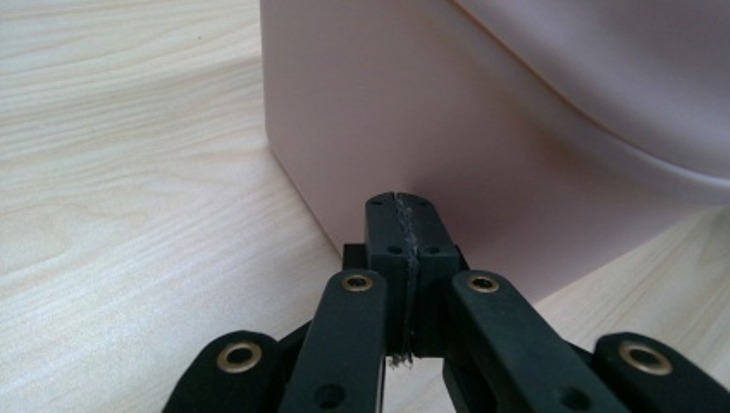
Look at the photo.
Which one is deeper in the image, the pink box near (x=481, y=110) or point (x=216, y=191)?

point (x=216, y=191)

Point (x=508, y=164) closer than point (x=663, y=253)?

yes

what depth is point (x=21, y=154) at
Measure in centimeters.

about 17.5 centimetres

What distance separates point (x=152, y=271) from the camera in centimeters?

about 15.6 centimetres

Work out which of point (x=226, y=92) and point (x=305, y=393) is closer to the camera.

point (x=305, y=393)

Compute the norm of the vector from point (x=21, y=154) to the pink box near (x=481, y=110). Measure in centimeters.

about 21.1 centimetres

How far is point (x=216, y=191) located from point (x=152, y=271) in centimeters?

about 4.7 centimetres

